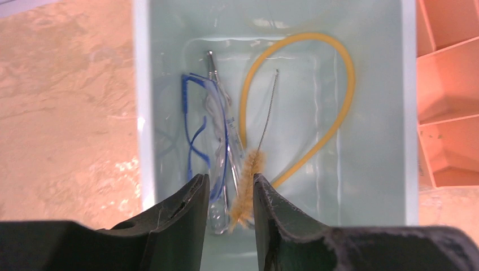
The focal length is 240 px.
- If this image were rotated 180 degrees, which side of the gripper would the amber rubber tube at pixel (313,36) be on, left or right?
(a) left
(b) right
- a
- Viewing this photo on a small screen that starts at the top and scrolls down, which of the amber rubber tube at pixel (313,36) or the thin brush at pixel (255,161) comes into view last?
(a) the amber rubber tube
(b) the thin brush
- b
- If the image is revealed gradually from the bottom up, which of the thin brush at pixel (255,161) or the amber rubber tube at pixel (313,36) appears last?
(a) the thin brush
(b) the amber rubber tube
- b
